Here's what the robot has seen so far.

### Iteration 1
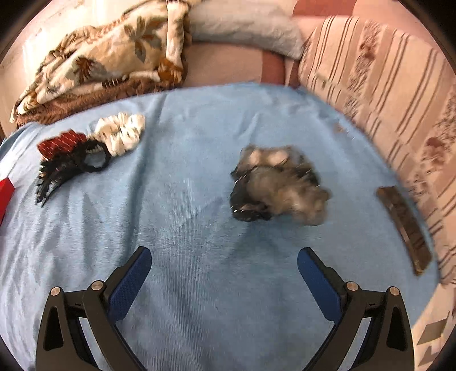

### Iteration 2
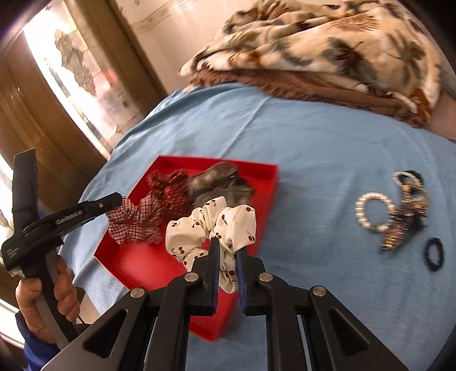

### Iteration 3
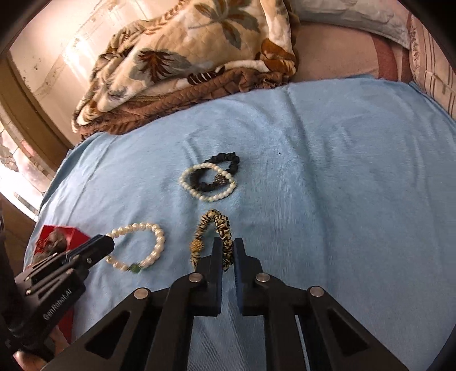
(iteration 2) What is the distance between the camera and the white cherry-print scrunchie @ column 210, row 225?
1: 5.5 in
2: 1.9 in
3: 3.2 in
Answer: 1

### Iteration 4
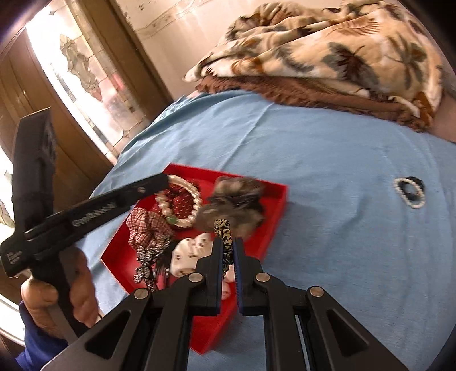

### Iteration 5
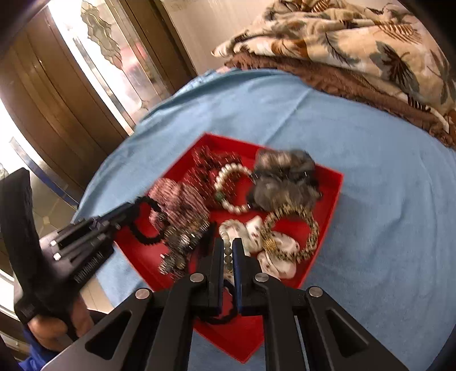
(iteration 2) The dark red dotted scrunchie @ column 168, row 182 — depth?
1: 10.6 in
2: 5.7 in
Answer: 1
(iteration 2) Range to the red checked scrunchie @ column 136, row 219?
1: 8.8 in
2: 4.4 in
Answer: 1
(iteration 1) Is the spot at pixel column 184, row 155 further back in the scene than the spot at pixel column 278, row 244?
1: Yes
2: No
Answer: 1
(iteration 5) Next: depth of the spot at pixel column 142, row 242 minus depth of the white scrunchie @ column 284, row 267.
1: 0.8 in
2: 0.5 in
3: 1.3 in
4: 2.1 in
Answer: 3
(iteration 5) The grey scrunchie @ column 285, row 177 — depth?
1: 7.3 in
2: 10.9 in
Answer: 1
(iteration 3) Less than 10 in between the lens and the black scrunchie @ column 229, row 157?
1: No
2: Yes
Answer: 2
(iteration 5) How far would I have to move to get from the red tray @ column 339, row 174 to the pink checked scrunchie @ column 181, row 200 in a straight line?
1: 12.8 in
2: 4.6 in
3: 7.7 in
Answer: 3
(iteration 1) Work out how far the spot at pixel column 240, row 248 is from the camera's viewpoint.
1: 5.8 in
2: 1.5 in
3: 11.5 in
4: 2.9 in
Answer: 1
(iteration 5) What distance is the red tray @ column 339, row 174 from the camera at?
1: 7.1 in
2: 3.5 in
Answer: 1
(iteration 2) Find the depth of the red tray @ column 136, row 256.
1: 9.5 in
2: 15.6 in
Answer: 1
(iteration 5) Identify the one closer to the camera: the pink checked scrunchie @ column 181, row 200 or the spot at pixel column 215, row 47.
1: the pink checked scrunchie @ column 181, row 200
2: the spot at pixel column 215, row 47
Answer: 1
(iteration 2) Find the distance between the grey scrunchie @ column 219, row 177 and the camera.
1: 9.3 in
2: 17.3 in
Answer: 1
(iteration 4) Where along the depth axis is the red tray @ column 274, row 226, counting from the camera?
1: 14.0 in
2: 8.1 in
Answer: 2
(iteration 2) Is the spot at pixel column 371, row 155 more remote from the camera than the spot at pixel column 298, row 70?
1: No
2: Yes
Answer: 1
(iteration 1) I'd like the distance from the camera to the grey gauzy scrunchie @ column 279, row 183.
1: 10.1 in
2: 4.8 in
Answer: 2
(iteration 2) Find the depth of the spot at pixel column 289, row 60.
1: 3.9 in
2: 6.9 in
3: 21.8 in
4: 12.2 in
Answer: 4
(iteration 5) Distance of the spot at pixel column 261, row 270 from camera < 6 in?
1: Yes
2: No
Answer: 1
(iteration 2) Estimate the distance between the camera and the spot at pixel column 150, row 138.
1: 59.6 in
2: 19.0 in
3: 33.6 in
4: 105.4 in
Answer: 2
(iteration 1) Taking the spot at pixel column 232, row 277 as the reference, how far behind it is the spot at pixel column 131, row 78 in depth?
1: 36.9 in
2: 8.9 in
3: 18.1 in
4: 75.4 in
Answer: 2
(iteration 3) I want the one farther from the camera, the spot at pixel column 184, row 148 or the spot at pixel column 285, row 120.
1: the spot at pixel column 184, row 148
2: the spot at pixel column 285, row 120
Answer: 1
